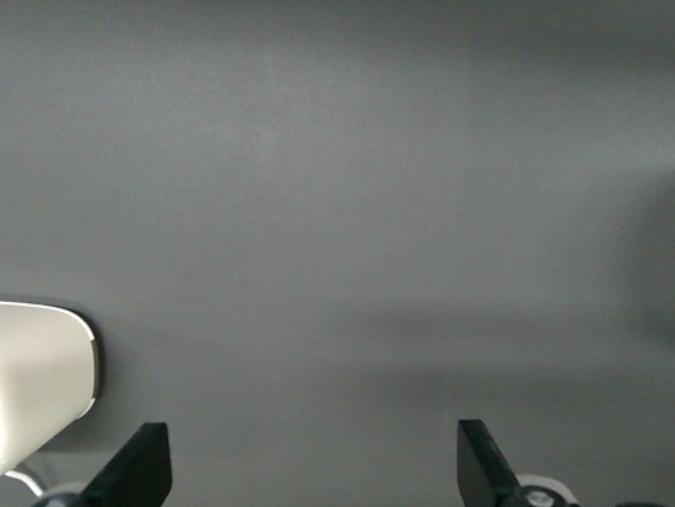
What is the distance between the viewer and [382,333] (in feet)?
1.832

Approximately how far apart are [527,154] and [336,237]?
0.736ft

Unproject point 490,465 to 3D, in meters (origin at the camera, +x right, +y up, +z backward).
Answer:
(0.038, -0.052, -0.119)

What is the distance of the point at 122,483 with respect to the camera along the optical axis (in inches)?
4.71

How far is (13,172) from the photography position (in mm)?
553

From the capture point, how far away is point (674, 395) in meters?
0.554

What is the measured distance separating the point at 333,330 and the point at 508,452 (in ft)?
0.835

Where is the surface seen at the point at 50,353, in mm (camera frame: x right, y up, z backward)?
(-283, -99, -486)

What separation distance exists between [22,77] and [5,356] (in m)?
0.303

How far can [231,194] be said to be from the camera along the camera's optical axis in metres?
0.546

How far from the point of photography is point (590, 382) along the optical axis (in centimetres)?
55.6

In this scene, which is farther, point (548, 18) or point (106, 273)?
point (106, 273)

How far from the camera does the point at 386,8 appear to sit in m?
0.516

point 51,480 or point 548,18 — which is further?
point 51,480

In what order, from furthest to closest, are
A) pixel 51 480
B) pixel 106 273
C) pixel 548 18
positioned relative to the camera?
pixel 51 480 > pixel 106 273 > pixel 548 18

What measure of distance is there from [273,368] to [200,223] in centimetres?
18.4

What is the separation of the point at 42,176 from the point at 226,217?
20.9 cm

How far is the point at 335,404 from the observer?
1.875 feet

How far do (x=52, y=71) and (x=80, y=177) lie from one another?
0.114 m

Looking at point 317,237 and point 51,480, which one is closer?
point 317,237

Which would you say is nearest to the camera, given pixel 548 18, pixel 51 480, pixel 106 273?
pixel 548 18

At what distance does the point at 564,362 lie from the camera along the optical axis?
0.554 meters

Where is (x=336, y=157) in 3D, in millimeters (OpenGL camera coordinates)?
(0, 103, -537)
